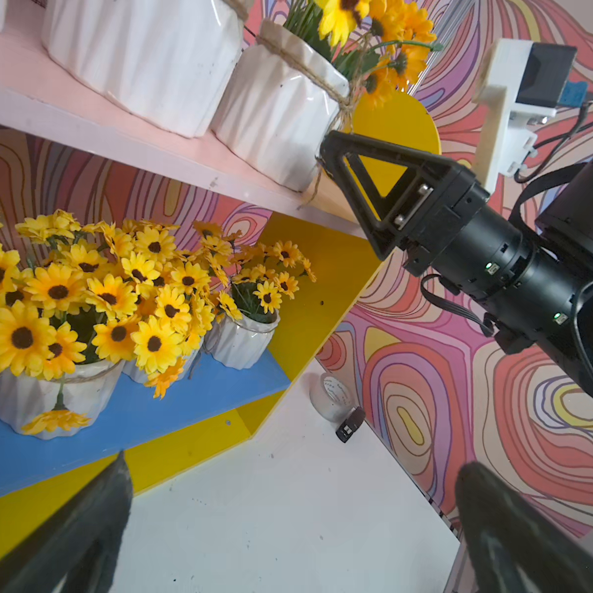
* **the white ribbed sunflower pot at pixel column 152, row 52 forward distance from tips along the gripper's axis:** 12.7 centimetres
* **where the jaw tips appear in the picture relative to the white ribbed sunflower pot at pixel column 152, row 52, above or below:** Below
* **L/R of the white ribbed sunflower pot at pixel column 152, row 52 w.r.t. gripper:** Left
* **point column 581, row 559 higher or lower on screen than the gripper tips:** Lower
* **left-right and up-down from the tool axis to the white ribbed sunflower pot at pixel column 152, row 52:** Left: 6.6 centimetres, then up: 11.2 centimetres
